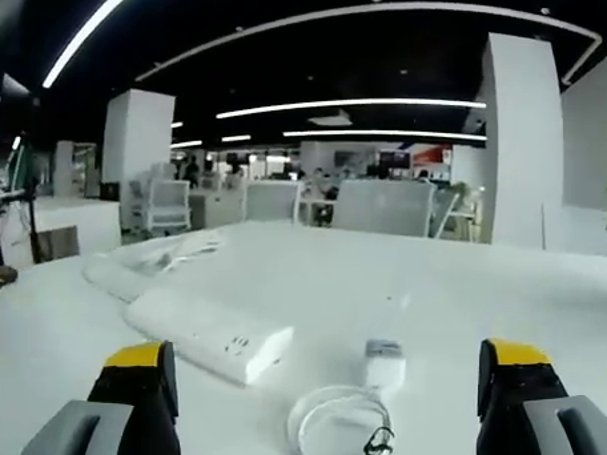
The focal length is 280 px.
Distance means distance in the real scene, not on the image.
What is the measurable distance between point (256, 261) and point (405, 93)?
435.5 centimetres

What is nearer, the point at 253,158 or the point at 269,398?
the point at 269,398

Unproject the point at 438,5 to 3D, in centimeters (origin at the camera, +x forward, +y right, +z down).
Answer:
(168.3, 113.9, -197.3)

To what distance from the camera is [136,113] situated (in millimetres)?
4237

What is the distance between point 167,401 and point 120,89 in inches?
232.31

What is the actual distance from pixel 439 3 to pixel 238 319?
2784mm

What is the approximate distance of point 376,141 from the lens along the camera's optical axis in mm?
4254

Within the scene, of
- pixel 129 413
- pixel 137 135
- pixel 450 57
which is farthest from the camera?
pixel 137 135

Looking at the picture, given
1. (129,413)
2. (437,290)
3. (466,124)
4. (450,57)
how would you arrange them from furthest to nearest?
1. (466,124)
2. (450,57)
3. (437,290)
4. (129,413)

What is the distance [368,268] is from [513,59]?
2956 millimetres

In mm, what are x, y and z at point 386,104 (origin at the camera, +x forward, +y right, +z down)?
(4058, 1305, -1984)

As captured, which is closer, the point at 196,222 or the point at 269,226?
the point at 269,226

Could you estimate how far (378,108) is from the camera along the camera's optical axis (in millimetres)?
4118

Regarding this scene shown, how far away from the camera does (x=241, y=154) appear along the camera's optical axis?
479.0cm

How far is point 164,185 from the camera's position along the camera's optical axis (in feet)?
9.750

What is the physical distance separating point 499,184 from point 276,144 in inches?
140.09

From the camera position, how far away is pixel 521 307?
34.2 cm

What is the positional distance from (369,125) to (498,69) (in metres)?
2.404

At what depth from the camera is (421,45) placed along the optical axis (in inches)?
100.88

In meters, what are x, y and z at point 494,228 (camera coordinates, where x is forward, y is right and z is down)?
(2.316, 1.879, 0.012)

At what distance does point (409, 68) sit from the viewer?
317.0cm

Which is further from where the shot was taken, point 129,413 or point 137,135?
point 137,135

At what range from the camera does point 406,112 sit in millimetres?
3993
